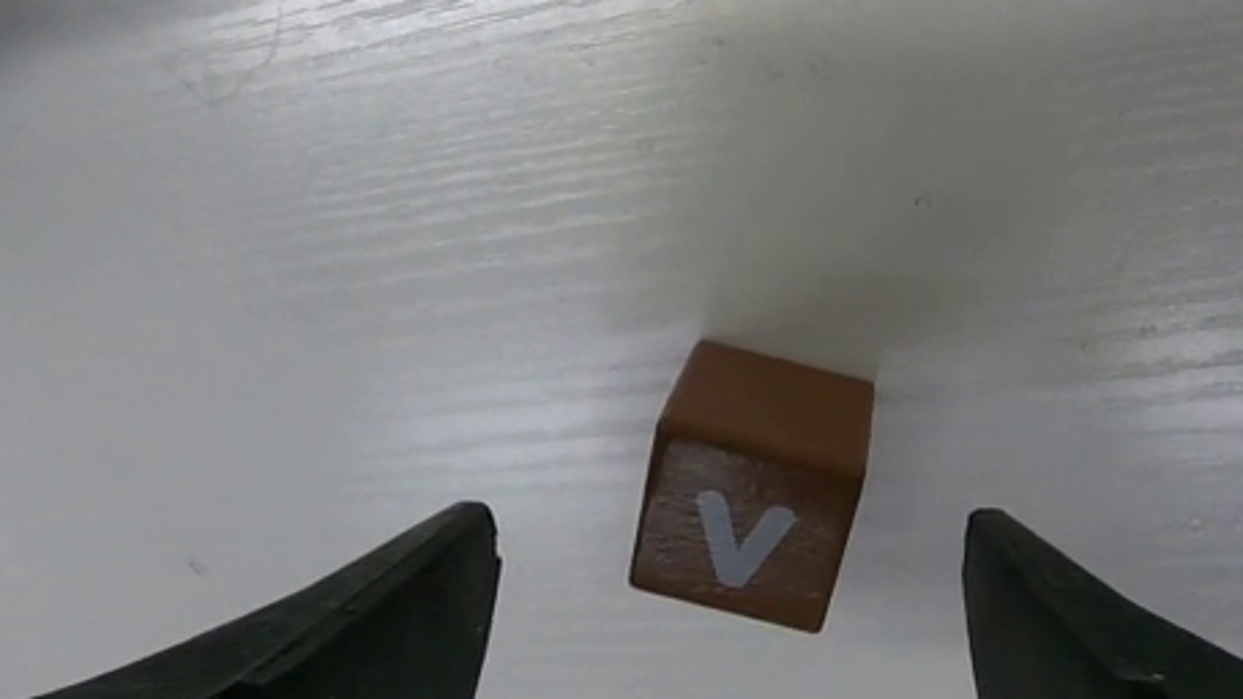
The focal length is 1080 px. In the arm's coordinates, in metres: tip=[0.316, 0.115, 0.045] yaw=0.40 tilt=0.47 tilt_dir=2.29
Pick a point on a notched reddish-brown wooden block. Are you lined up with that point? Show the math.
Notched reddish-brown wooden block: at (763, 440)
Going straight down, the gripper lands at: (726, 528)
Offset right in the picture: about 0.005 m
Offset up in the picture: about 0.011 m
Picture right, in the arm's axes = (cos(yaw), sin(yaw)) = (cos(0.40), sin(0.40)) = (0.921, 0.389)
Picture up, in the arm's axes = (-sin(yaw), cos(yaw)) = (-0.389, 0.921)
Move = offset right * picture right + offset up * picture up = 0.005 * (0.921, 0.389) + 0.011 * (-0.389, 0.921) = (0.000, 0.012) m
New position = tip + move = (0.316, 0.115) + (0.000, 0.012) = (0.316, 0.127) m
Distance to move = sqrt(0.000^2 + 0.012^2) = 0.012 m
Lined up (within 0.02 m)? 0.012 < 0.02, so yes
